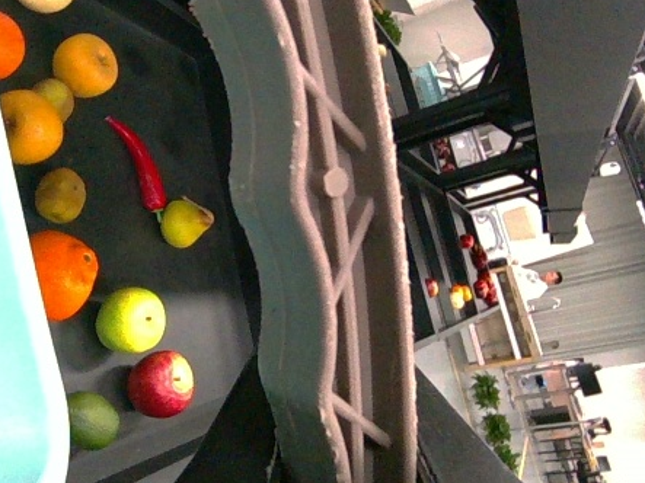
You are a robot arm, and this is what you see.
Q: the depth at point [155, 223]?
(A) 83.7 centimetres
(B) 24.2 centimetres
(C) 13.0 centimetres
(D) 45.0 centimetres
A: (A) 83.7 centimetres
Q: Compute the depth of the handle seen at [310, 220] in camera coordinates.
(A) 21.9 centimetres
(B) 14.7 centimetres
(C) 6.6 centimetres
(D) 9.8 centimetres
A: (C) 6.6 centimetres
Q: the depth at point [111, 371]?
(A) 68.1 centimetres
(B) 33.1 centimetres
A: (A) 68.1 centimetres
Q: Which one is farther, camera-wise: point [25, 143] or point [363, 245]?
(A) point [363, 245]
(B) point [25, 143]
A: (B) point [25, 143]
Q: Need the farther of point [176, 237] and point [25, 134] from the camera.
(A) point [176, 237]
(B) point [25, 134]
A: (A) point [176, 237]
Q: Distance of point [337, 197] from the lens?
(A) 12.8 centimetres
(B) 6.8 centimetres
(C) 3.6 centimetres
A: (B) 6.8 centimetres
